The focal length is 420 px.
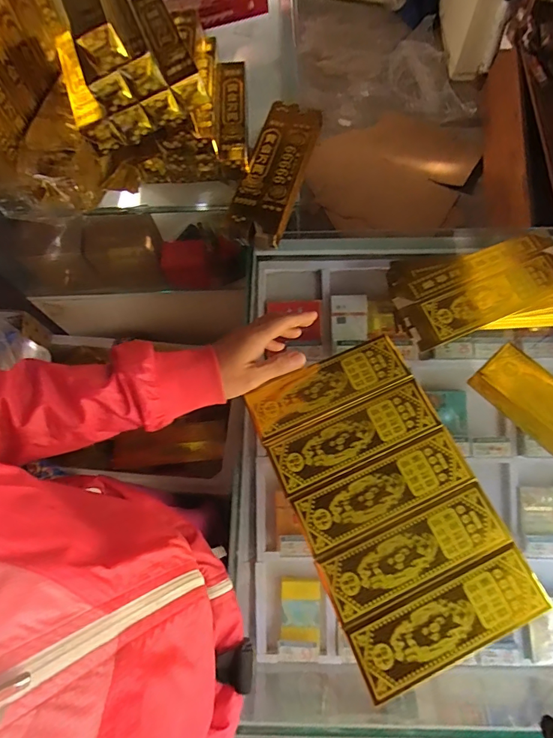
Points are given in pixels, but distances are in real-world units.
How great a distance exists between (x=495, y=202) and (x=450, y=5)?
3.683 ft

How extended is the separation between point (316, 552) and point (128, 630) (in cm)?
24.3

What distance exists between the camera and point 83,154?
0.583 meters

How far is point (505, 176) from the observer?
5.081ft

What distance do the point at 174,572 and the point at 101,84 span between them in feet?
1.712

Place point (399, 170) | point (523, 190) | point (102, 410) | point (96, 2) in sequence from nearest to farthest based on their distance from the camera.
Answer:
point (102, 410)
point (96, 2)
point (523, 190)
point (399, 170)

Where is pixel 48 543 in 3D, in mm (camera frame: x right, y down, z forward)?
(-117, 90, 223)

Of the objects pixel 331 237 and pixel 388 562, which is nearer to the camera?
pixel 388 562

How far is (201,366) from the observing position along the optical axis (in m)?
0.409

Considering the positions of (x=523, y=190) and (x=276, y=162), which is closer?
(x=276, y=162)

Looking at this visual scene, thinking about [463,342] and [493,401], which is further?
[463,342]

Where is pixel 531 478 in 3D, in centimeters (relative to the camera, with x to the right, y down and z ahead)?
(37.3, 15.9, 60.7)

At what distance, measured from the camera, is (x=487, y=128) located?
63.18 inches

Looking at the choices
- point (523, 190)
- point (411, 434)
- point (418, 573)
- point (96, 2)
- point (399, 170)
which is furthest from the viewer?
point (399, 170)

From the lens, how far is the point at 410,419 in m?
0.481

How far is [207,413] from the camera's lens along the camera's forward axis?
0.958m

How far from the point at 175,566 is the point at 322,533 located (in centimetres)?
19.7

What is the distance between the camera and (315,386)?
1.646ft

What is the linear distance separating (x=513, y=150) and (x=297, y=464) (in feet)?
5.394

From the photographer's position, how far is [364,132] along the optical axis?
1773 millimetres

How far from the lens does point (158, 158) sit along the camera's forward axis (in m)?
0.635

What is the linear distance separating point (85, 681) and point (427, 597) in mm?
334

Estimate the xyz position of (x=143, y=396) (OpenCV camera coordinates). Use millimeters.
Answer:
(-119, 24, 379)
